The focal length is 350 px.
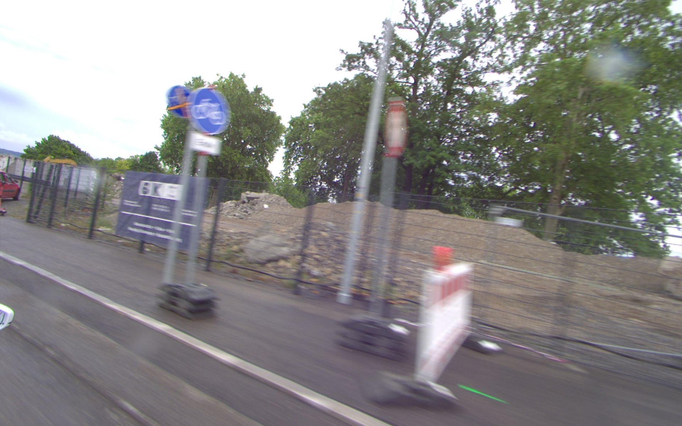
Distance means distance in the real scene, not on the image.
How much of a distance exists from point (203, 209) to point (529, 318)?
25.0 ft

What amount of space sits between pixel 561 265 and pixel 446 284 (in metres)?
18.4

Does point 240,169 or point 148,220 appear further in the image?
point 240,169

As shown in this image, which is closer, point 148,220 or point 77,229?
point 148,220

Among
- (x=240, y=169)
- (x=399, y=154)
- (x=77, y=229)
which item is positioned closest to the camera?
(x=399, y=154)

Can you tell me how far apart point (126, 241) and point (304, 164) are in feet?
115

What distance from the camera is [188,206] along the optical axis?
331 inches

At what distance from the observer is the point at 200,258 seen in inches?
380

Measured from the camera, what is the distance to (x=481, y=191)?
41639 millimetres

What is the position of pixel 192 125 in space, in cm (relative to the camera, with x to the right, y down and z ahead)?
(-198, -124, 462)

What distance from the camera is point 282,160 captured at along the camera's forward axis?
51.9m

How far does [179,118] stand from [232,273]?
13.9 feet

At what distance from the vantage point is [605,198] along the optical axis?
25900 mm

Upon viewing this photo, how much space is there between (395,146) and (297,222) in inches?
936

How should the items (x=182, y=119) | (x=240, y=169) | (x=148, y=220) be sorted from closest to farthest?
(x=182, y=119), (x=148, y=220), (x=240, y=169)

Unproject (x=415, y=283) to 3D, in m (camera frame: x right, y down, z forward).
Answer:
(1.68, 1.35, 8.09)

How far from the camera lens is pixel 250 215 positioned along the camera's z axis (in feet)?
103

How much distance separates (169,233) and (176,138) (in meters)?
55.0

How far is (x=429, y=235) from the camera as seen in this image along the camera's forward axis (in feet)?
71.5

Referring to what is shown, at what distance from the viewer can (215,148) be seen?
16.1 ft

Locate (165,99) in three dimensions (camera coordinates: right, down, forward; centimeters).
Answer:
(-235, -158, 465)

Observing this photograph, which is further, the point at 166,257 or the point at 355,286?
the point at 166,257

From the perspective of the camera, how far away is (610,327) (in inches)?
309
